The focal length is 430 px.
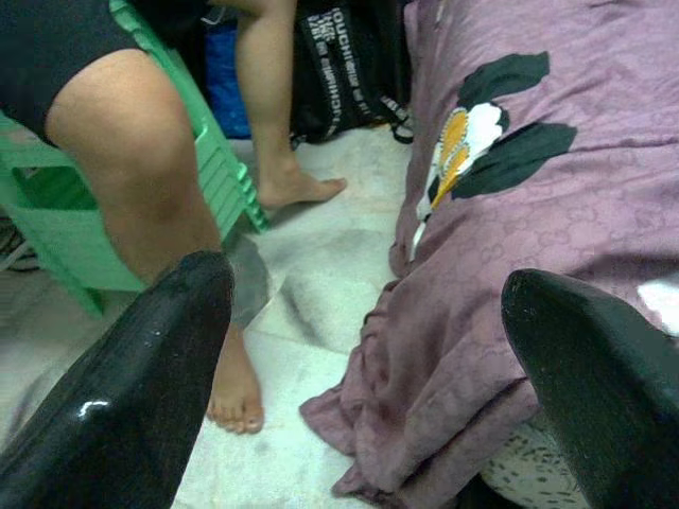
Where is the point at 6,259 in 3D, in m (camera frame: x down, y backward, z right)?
(0.010, -1.045, -0.818)

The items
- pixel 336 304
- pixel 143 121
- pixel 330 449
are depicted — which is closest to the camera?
pixel 143 121

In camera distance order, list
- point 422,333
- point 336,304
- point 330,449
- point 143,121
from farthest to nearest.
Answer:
point 336,304, point 330,449, point 143,121, point 422,333

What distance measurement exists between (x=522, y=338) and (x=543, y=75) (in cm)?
37.1

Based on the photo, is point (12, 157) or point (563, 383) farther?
point (12, 157)

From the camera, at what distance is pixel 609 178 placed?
0.26m

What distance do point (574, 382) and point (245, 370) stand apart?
694 millimetres

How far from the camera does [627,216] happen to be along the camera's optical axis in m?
0.22

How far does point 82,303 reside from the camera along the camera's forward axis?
0.87m

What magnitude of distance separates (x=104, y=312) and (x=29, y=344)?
6.24 inches

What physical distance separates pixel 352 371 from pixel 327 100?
75.4 cm

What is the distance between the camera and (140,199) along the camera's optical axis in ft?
1.39

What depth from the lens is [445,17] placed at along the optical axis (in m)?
0.71

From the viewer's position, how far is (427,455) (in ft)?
1.03

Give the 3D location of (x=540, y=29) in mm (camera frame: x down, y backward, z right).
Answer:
(-250, -474, 218)

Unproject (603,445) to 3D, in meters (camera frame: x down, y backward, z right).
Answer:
(0.029, -0.066, 0.040)

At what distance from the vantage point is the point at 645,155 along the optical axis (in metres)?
0.26

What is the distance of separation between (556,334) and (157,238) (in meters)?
0.45

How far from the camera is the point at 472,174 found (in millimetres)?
337

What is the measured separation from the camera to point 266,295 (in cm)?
85.7

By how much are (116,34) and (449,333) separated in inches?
15.99

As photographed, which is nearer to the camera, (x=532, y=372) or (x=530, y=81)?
(x=532, y=372)

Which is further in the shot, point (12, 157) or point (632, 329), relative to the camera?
point (12, 157)
